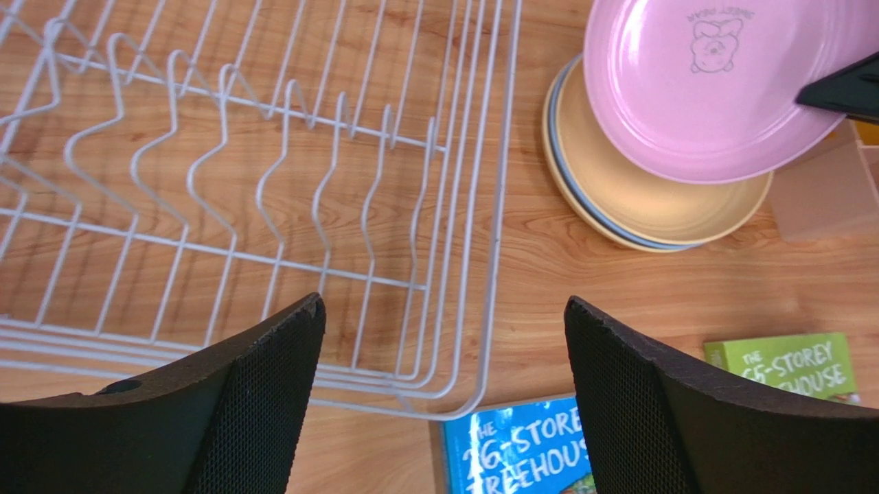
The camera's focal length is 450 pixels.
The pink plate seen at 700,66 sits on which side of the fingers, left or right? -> right
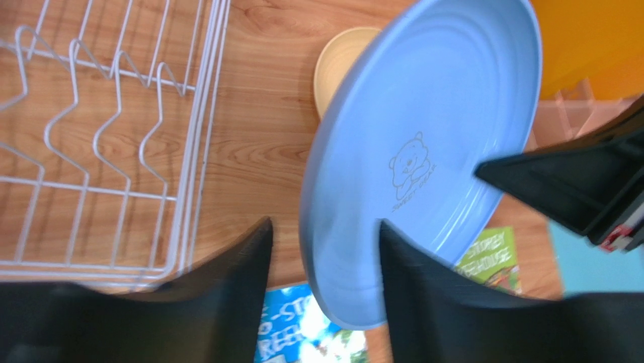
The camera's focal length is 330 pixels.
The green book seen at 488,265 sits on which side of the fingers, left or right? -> right
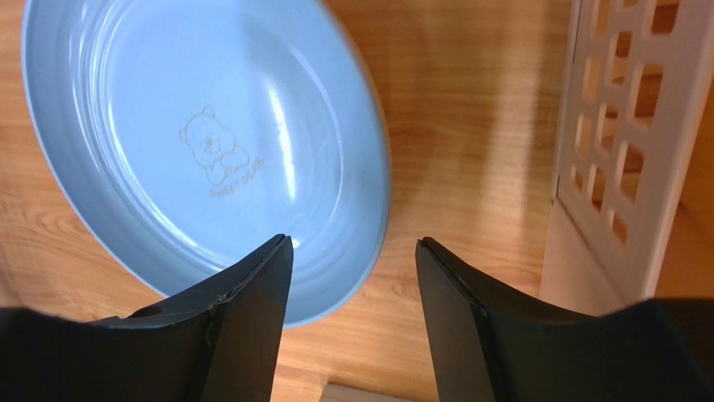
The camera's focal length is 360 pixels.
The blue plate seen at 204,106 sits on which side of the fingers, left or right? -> left
